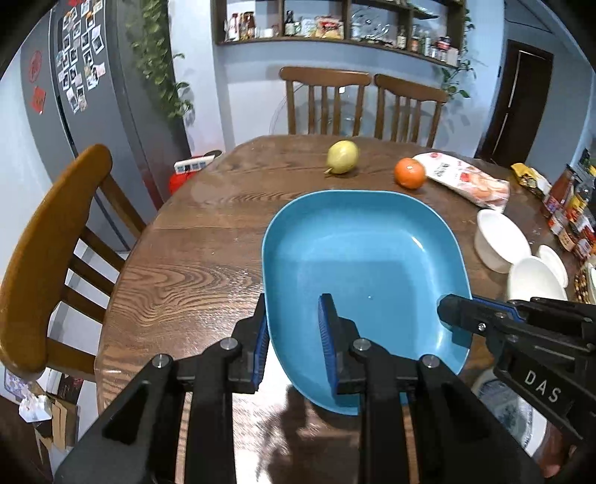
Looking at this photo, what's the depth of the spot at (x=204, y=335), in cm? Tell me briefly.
The camera is separated from the spot at (x=204, y=335) by 20.7 cm.
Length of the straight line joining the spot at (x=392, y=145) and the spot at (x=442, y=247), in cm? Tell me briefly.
A string stretched from the spot at (x=392, y=145) to the spot at (x=442, y=247) would measure 48.6 cm.
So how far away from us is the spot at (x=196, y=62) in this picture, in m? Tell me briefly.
Looking through the camera, the spot at (x=196, y=62) is about 0.787 m away.
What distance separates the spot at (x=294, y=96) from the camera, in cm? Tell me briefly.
From the viewpoint of this photo, the spot at (x=294, y=96) is 103.7 cm away.
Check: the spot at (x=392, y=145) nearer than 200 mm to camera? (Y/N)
N.
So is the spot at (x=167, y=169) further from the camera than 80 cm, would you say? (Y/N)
Y.
